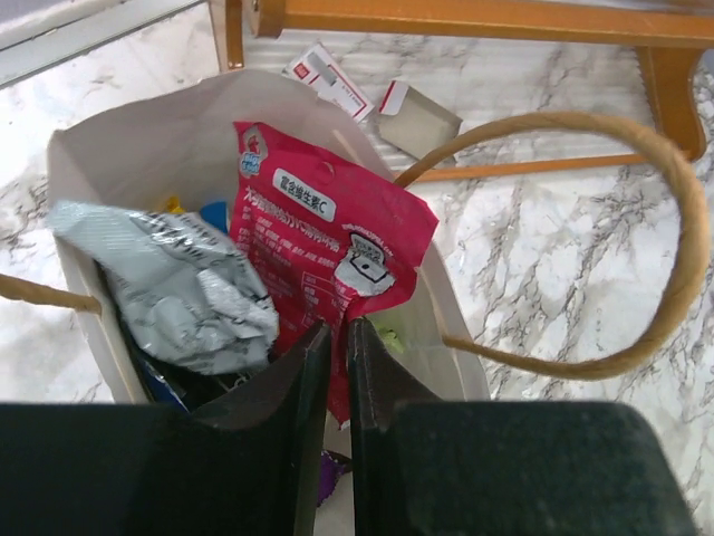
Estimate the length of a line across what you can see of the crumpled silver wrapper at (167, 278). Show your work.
Real span: about 4.0 cm
Edges: (122, 313), (225, 235)
Span in the image = sqrt((225 - 122)^2 + (313 - 235)^2) = 129 px
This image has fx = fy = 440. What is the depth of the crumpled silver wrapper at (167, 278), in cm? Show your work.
Depth = focal length * real span / span in the image = 440 * 4.0 / 129 = 13.6 cm
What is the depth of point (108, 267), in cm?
12.4
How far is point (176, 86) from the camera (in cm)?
33.0
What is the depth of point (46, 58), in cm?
30.6
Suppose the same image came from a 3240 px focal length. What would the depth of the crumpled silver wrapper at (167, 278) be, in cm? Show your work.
Depth = focal length * real span / span in the image = 3240 * 4.0 / 129 = 100.5 cm
